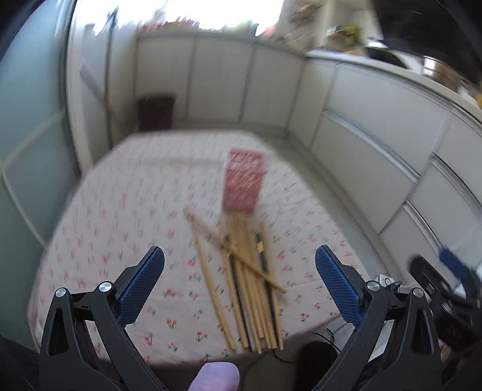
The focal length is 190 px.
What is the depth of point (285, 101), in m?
1.301
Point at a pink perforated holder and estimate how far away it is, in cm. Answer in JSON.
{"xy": [236, 192], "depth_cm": 35.8}
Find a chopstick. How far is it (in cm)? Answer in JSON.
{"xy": [208, 278], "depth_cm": 25.8}
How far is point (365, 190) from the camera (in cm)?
74.2
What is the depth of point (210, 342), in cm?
18.5
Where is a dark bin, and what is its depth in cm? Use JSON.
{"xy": [154, 110], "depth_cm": 89.6}
